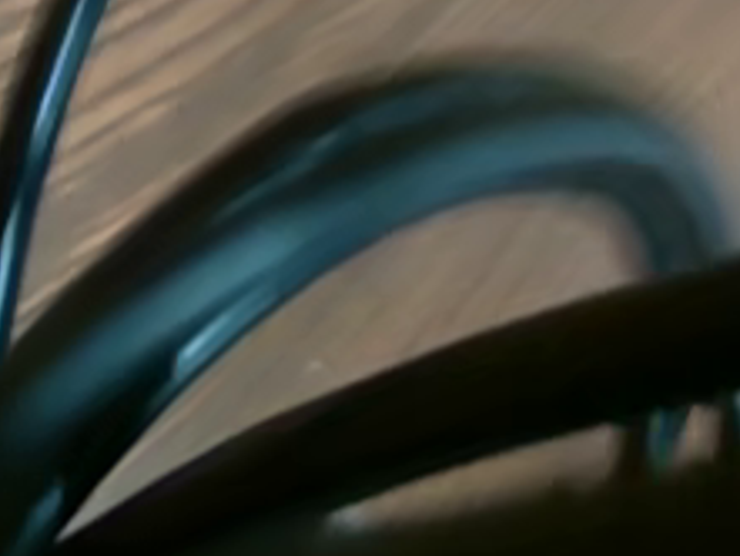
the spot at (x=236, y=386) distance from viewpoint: 0.27 metres
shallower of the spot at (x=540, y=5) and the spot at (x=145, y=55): the spot at (x=145, y=55)
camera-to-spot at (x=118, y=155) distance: 0.23 metres
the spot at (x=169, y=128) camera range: 0.24 metres
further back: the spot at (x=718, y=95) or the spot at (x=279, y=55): the spot at (x=718, y=95)
